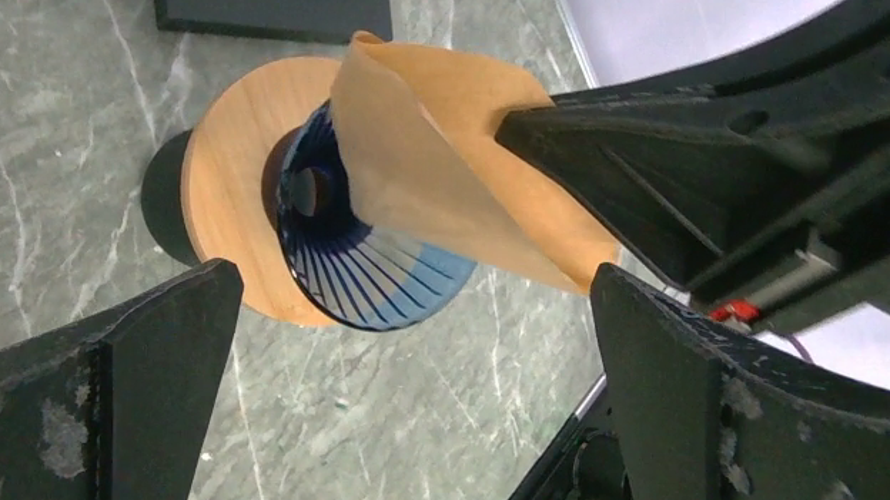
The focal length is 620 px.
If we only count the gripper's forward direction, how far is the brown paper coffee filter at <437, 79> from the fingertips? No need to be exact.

0.07 m.

